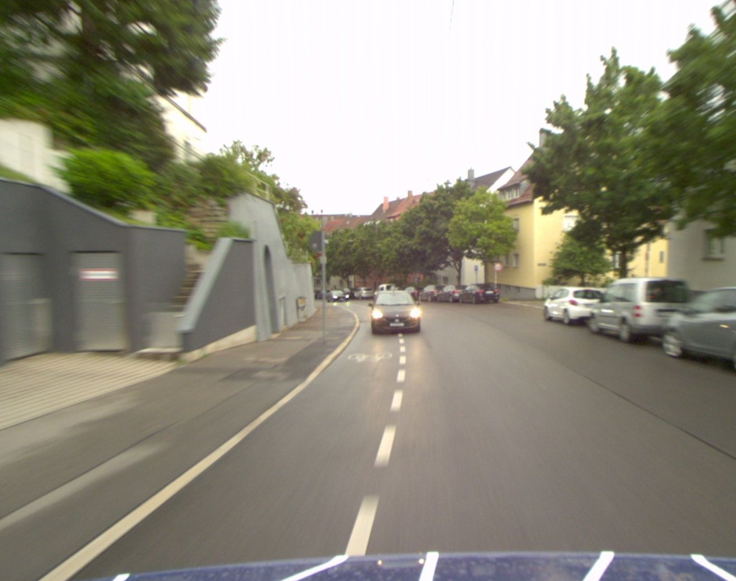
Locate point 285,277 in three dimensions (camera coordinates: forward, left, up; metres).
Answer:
(19.59, 2.86, 0.46)

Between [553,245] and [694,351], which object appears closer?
[694,351]

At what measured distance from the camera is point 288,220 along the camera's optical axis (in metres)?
25.0

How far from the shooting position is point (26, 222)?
34.0 ft

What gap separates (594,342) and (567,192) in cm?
887

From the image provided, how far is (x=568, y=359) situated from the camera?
10594mm

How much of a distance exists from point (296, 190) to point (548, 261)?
19140mm

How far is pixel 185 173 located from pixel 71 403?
8506mm

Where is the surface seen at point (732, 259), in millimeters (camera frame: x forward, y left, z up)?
(18179, -14040, 1199)

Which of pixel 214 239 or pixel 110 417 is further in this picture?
pixel 214 239

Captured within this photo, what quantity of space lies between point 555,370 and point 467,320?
12709mm

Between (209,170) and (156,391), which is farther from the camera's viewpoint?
(209,170)

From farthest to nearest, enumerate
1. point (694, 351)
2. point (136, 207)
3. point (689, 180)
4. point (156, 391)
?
point (689, 180), point (136, 207), point (694, 351), point (156, 391)

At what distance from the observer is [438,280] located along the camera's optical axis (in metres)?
54.6

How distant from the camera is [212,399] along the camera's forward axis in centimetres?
811

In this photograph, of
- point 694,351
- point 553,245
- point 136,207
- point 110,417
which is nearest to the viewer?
point 110,417

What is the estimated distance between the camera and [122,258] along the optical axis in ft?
34.5

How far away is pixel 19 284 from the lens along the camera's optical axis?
33.8 ft

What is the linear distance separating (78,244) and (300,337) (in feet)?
26.1

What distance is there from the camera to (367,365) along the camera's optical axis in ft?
36.9

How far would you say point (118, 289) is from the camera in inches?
505

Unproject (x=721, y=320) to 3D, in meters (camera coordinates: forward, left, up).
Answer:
(8.76, -6.55, -0.55)

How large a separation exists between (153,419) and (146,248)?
16.5 ft
